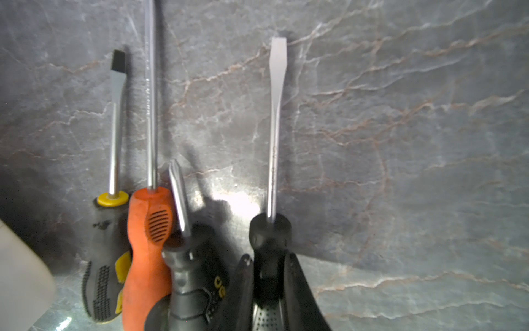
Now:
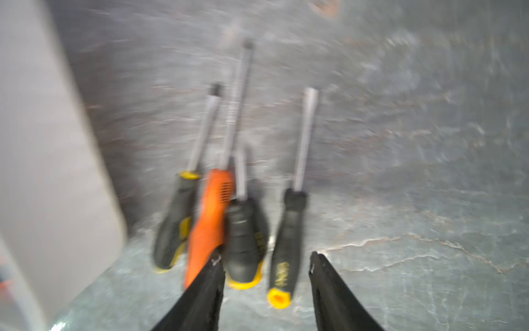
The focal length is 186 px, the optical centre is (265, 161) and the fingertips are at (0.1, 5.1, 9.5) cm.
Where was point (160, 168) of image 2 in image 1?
[83, 187]
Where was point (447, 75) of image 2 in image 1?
out of view
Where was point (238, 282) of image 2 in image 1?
out of view
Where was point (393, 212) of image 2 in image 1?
[429, 241]
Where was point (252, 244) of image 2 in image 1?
[206, 302]
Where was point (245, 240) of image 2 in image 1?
[194, 299]
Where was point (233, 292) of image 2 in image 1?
out of view
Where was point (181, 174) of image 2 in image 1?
[98, 199]
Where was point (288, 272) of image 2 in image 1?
out of view
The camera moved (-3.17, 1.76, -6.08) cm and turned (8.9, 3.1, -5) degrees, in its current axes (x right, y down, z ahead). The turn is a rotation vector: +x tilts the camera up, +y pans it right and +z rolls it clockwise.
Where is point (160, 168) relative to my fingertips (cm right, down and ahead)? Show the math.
In image 1: (83, 187)
Lens distortion: small
Without the rotation = (83, 187) rotated by (-8.9, -3.1, 5) degrees = (53, 202)
Disparity in x = 53 - 160 = -107 px
Pixels from centre = 53 - 265 = -212 px
Depth = (focal length * move right - pixels from centre * move ahead) / disparity = (186 * (-3.17) - (-212) * (-6.08)) / (-107) = (-589.62 - 1288.96) / (-107) = -1878.58 / (-107) = 17.6 cm
Right of the camera = (x - centre x) * depth / focal length = (160 - 265) * 17.6 / 186 = -9.9 cm
Down from the camera = (y - centre y) * depth / focal length = (168 - 161) * 17.6 / 186 = 0.7 cm
Offset = (right, down, depth) - fingertips = (-9.9, 0.7, 17.6) - (0.1, 5.1, 9.5) = (-10.0, -4.4, 8.1) cm
If I closed now, would that point be between the fingertips? no
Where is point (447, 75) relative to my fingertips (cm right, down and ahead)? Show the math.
In image 1: out of view, so can't triangulate
Estimated depth ~ 13.0 cm
Right of the camera ~ 12.8 cm
Down from the camera ~ -5.6 cm
Offset = (right, down, depth) - fingertips = (12.8, -5.6, 13.0) - (0.1, 5.1, 9.5) = (12.7, -10.7, 3.5) cm
If I closed now, would that point be between the fingertips? no
